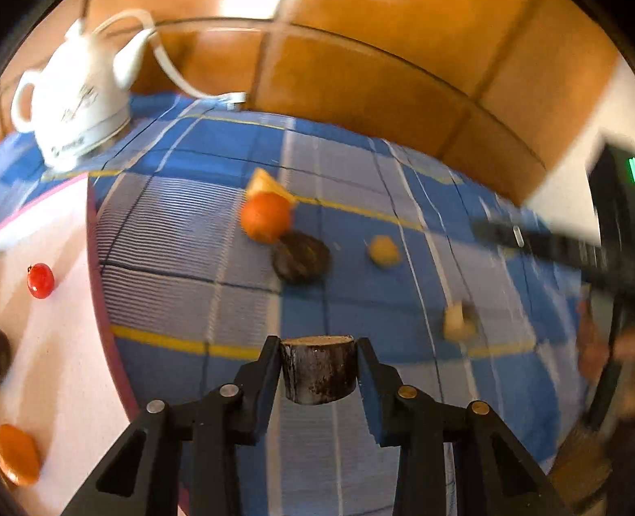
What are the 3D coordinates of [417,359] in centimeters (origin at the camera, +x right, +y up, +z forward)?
(8.0, -7.8, 17.4)

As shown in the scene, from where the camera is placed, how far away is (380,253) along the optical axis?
0.692ft

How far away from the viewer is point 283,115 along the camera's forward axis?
1.186 ft

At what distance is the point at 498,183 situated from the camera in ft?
1.67

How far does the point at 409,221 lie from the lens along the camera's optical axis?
11.06 inches

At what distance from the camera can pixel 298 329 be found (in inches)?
6.34

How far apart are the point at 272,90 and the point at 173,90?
0.18m

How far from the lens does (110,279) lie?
0.430 ft

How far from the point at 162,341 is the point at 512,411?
12.45 inches

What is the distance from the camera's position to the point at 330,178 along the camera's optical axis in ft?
0.92

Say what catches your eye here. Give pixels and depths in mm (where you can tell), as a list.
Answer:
- tray (55,340)
- checked cloth (189,287): 152 mm
- dark-skinned fruit chunk (319,370): 88 mm

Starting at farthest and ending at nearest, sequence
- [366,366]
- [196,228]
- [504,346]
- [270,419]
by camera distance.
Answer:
1. [504,346]
2. [196,228]
3. [270,419]
4. [366,366]

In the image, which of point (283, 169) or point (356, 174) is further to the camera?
point (356, 174)

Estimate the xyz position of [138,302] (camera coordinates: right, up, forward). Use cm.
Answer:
(-11.9, -2.7, 13.2)

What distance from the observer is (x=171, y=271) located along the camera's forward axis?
153 mm

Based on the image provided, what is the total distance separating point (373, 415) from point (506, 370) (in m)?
0.23

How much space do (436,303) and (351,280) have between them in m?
0.09
